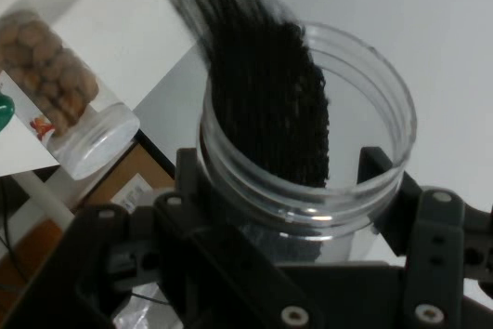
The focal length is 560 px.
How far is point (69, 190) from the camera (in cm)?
129.9
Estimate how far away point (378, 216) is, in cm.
15.8
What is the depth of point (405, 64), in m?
0.978
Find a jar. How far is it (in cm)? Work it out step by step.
Location: (64, 105)
Edges: (20, 119), (83, 63)
Span in pixels = √((83 - 20)² + (119 - 63)²) = 84 px
Real span ≈ 6.0 cm
Depth = focal length · real span / span in pixels = 560 · 6.0 / 84 = 40.0 cm
